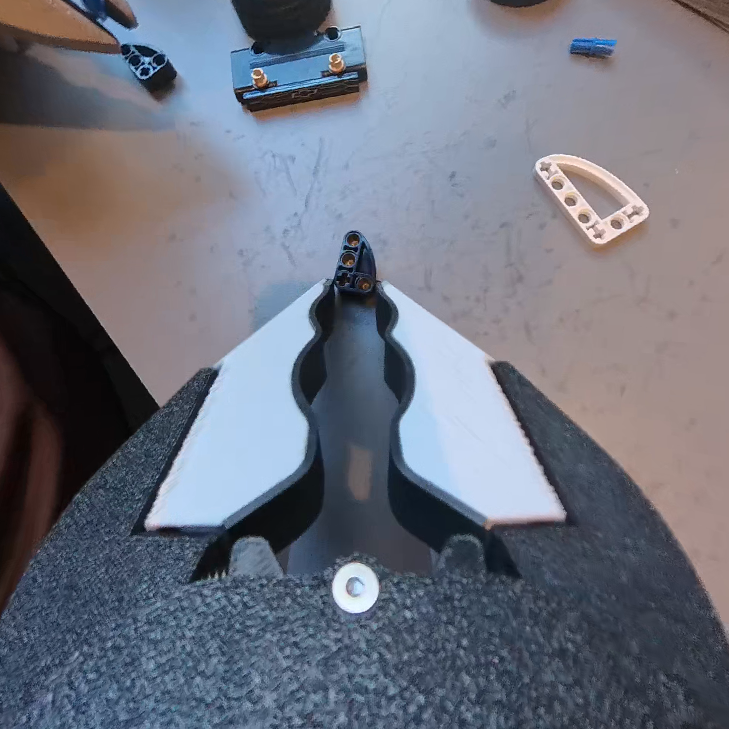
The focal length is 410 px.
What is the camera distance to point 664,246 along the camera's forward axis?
0.145 metres

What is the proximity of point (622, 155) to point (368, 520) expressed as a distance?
165mm

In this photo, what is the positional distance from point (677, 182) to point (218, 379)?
0.571 ft

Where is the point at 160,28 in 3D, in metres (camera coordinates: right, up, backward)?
(-0.095, 0.158, -0.174)

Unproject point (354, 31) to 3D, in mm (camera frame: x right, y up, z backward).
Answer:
(-4, 139, -156)

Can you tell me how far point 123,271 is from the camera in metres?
0.164

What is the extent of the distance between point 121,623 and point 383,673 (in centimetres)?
3.1

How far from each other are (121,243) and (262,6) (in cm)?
11.2

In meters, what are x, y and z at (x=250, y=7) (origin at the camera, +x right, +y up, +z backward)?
(-0.047, 0.146, -0.151)

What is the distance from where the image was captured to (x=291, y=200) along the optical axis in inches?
6.30

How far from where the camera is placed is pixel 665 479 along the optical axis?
0.138 m

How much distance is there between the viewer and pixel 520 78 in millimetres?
156

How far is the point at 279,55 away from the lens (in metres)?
0.158

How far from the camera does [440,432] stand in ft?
0.264

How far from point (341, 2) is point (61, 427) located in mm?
244

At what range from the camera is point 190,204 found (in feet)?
0.538

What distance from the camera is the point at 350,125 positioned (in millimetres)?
161
